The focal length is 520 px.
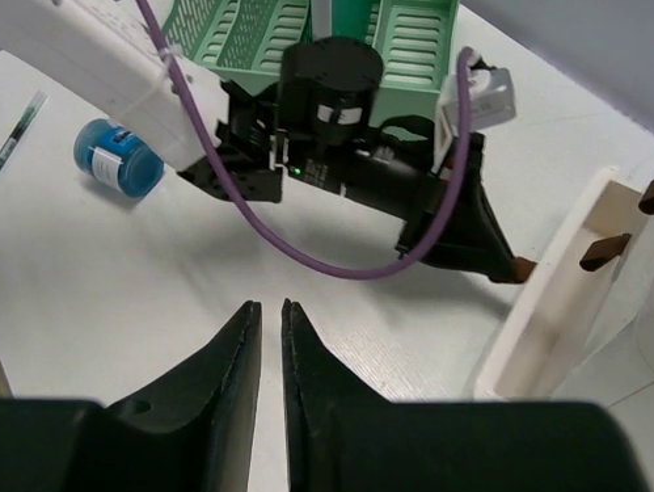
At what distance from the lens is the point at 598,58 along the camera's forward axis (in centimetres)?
62.3

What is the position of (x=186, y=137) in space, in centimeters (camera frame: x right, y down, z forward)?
(-10.0, -7.7, 36.0)

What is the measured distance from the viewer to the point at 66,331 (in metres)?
0.472

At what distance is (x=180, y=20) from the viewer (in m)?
0.615

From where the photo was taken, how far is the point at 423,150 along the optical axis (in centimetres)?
40.5

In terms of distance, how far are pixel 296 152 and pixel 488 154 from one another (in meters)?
0.274

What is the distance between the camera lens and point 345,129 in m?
0.365

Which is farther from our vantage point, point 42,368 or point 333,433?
point 42,368

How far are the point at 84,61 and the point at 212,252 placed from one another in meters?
0.249

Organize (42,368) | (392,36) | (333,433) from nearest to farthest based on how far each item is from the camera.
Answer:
(333,433), (42,368), (392,36)

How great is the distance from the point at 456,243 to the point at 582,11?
0.377m

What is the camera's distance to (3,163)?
585 mm

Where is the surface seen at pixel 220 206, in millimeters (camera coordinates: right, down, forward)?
(-115, -42, 549)

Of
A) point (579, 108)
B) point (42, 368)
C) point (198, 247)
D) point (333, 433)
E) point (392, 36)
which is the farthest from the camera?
point (392, 36)

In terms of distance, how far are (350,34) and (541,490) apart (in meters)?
0.599

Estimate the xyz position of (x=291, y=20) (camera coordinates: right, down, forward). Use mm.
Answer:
(-49, -305, 697)

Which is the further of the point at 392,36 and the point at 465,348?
the point at 392,36

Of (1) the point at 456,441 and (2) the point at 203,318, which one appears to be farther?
(2) the point at 203,318

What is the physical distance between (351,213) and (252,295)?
0.137 meters

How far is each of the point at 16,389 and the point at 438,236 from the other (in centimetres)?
39.6

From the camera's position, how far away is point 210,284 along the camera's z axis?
499 millimetres

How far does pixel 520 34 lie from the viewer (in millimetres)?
691

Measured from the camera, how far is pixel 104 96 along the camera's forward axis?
12.81 inches
